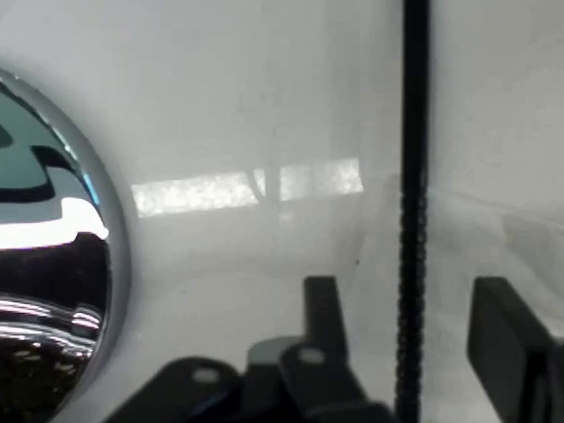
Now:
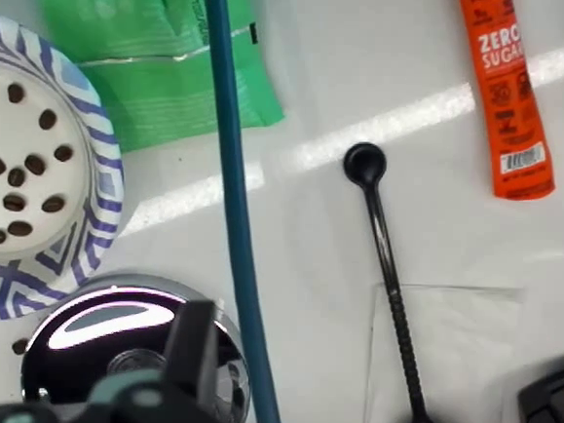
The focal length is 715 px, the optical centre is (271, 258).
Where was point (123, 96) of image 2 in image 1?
out of view
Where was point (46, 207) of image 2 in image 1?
out of view
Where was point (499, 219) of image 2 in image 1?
out of view
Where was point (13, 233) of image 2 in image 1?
out of view
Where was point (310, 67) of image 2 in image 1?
out of view
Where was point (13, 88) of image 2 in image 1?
out of view
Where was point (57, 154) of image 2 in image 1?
out of view
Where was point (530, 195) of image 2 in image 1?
out of view
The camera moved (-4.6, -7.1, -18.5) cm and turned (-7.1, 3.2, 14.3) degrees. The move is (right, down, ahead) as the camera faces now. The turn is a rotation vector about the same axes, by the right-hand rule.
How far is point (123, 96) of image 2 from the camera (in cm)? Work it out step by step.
Match in image 1: out of view, so can't triangulate
Depth by eye ≈ 34.5 cm
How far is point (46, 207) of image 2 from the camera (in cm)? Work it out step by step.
Match in image 1: out of view, so can't triangulate
Depth by eye ≈ 37.1 cm
